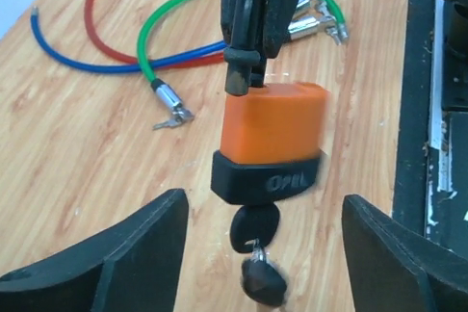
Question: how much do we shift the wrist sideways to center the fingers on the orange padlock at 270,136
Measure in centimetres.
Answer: 0.3 cm right.

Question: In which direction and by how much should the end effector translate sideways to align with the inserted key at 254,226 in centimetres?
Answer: 0.2 cm left.

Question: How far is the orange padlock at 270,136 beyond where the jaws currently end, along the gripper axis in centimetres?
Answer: Around 1.4 cm.

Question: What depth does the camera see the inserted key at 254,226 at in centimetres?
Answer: Around 16.0 cm.

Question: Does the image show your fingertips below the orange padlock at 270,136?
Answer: Yes.

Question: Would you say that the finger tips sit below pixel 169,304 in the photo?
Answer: No.

